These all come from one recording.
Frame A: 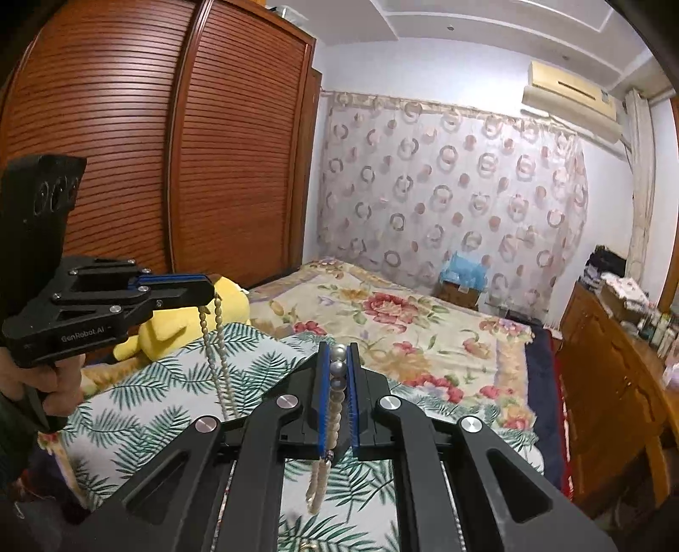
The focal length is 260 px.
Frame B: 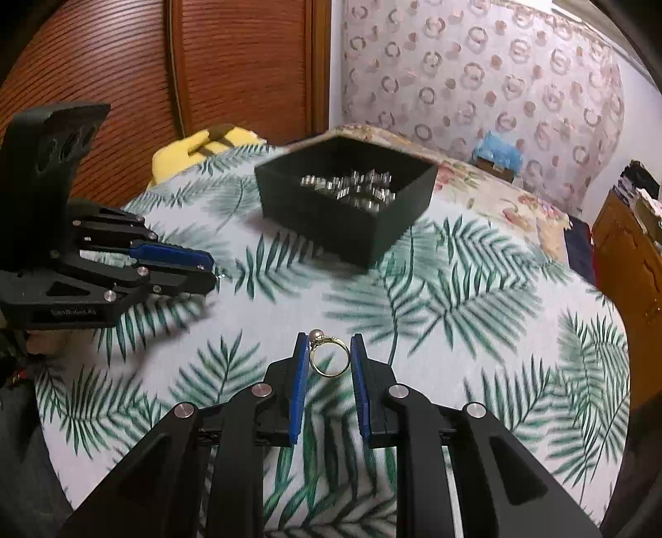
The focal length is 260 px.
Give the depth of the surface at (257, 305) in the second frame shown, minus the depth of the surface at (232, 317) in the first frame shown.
-61.6 centimetres

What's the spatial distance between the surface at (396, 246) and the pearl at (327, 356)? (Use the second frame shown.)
11.7 centimetres

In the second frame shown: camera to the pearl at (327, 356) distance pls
15.1 centimetres

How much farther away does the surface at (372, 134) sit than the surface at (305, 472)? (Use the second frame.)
110.1 centimetres

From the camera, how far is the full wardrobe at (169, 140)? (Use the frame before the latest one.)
66.4 centimetres

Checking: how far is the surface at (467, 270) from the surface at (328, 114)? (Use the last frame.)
231.1 centimetres

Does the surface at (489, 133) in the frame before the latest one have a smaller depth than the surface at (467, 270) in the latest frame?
No

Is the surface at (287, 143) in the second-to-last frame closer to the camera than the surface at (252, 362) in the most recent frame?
No

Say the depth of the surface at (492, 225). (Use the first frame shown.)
172.3 centimetres

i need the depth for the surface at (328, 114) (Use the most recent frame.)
196.2 centimetres

